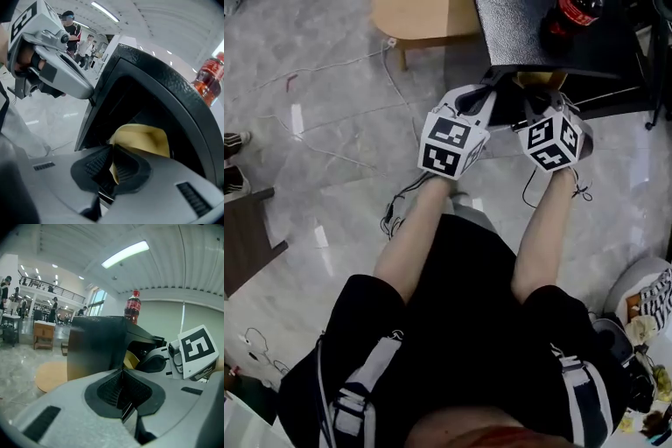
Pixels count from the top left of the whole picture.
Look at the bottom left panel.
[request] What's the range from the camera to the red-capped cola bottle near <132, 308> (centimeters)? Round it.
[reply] 22 cm.
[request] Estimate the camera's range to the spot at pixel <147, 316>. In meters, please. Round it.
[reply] 2.17 m.
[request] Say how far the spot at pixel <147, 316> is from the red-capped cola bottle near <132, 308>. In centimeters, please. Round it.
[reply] 239 cm.
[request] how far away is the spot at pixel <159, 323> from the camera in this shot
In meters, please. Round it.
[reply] 1.84 m.
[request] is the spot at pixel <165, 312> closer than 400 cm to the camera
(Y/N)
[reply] Y.
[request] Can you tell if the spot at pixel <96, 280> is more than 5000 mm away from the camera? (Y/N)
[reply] N.
